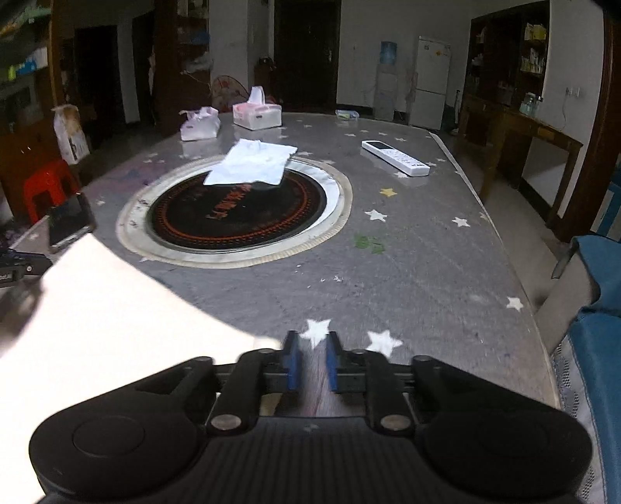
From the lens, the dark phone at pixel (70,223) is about 0.29 m away.
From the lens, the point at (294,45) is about 3.49 m away.
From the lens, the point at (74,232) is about 0.27 m away.
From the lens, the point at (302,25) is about 3.26 m away.
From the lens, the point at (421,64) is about 3.07 m away.
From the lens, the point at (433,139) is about 0.66 m away.
